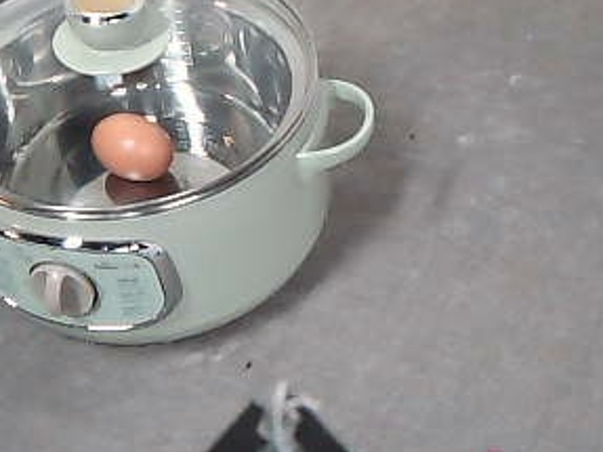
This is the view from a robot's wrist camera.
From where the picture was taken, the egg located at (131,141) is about sixty-one centimetres away.
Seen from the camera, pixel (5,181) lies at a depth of sixty-one centimetres.
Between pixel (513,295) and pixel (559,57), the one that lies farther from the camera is pixel (559,57).
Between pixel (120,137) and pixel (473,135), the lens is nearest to pixel (120,137).
